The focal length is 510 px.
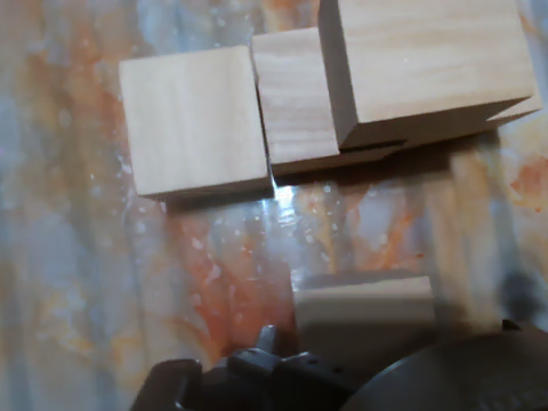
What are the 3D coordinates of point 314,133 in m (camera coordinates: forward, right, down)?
(0.228, 0.018, -0.032)

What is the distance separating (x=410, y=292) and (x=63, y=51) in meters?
0.224

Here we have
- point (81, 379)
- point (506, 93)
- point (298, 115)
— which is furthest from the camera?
point (81, 379)

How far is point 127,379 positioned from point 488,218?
8.45 inches

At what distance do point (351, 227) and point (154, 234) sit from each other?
10.7 cm

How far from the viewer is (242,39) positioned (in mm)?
290

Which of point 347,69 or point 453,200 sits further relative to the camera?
point 453,200

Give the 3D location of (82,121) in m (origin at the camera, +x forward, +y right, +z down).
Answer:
(0.288, -0.104, -0.046)

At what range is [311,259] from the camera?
28.2cm

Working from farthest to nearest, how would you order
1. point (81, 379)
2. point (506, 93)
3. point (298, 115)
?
point (81, 379)
point (298, 115)
point (506, 93)

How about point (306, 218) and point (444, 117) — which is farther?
point (306, 218)

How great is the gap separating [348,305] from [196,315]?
0.096 meters

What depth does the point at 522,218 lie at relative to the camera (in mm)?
282

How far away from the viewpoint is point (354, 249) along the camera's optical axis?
0.282m

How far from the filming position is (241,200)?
0.285 m

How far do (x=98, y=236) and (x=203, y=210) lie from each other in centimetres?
5.8

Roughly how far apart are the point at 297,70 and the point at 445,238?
0.127 meters

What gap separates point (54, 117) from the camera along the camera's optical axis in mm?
289

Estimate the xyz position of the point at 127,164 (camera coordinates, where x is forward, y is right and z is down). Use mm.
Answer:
(287, -80, -22)

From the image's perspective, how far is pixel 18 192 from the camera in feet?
0.939

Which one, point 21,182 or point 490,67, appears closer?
point 490,67

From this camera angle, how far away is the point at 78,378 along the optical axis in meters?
0.280

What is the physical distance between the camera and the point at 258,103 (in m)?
0.233
